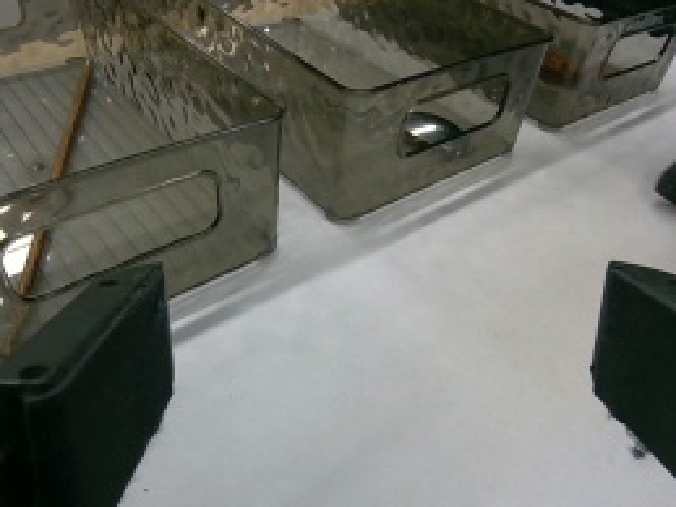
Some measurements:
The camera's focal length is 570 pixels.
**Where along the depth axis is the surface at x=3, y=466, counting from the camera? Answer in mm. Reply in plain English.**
Relative to the camera, the surface at x=3, y=466 sits at a depth of 63mm.

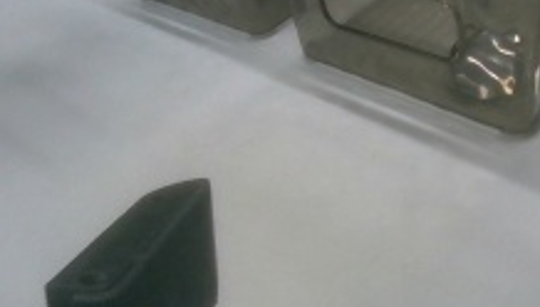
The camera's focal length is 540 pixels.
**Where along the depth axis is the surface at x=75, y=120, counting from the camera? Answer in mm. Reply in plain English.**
Relative to the camera, the surface at x=75, y=120 sits at a depth of 340mm.

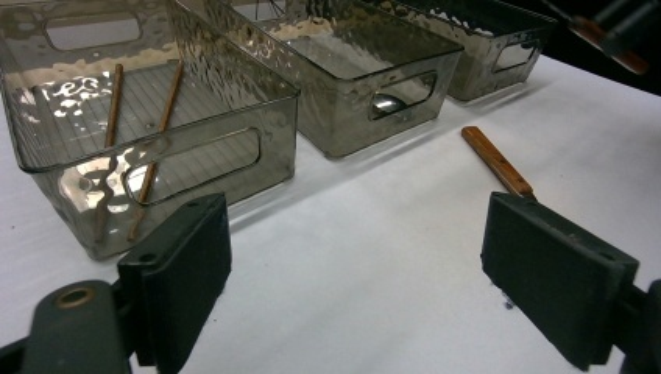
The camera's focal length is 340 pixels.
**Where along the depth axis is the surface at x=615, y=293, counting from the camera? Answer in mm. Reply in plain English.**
Relative to the camera, the surface at x=615, y=293 sits at a depth of 61mm.

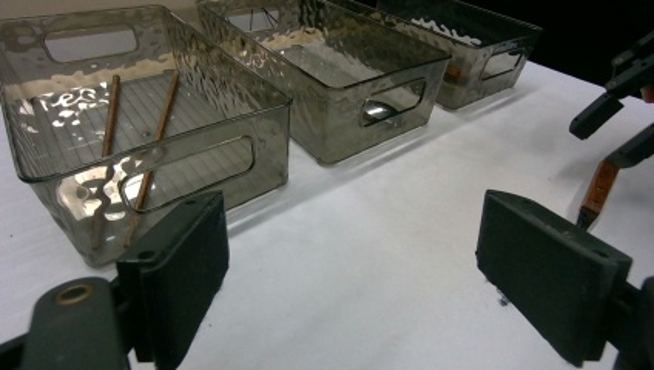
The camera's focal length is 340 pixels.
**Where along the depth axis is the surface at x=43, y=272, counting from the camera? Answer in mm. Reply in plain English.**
Relative to the camera, the surface at x=43, y=272 sits at a depth of 202mm.

